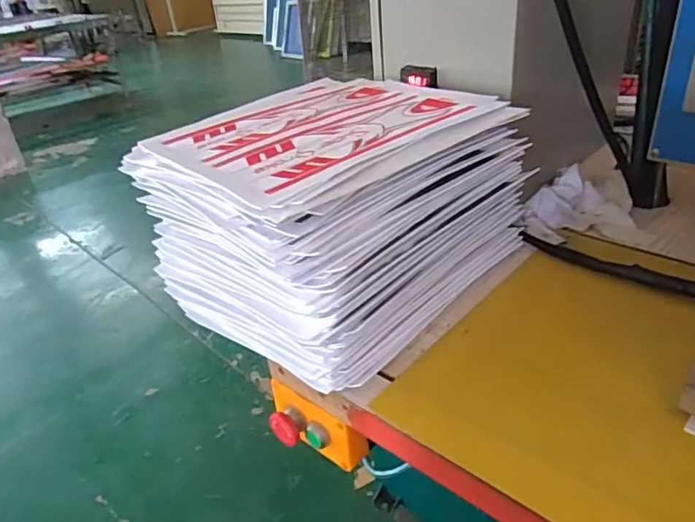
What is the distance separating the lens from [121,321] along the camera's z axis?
207.5 centimetres

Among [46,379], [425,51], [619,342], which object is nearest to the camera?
[619,342]

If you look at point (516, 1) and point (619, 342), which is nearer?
point (619, 342)

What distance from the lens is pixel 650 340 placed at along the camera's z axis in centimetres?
52.1

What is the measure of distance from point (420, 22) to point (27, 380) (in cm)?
169.5

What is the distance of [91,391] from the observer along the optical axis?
1.695 m

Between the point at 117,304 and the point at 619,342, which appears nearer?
the point at 619,342

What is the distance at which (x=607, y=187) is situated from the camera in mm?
775

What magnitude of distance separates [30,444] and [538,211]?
58.41 inches

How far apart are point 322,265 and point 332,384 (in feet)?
0.378

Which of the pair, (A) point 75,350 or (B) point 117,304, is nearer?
(A) point 75,350

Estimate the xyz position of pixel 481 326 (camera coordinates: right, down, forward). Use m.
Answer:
(0.138, 0.067, 0.567)

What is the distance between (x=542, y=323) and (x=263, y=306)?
0.957 ft

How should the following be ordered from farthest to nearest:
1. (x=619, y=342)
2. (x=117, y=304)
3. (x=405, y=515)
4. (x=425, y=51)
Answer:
1. (x=117, y=304)
2. (x=405, y=515)
3. (x=425, y=51)
4. (x=619, y=342)

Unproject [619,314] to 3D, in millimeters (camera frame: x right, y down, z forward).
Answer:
(274, 54, 555)

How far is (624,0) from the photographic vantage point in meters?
0.836

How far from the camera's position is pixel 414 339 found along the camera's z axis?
54.0cm

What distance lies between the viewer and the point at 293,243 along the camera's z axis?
1.446 feet

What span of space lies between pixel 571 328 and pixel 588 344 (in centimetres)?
2.6

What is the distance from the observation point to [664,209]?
73.2cm

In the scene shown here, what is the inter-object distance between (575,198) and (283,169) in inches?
17.96

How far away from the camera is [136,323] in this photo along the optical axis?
2047mm

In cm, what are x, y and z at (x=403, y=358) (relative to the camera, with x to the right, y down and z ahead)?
(5.4, 9.4, 52.8)
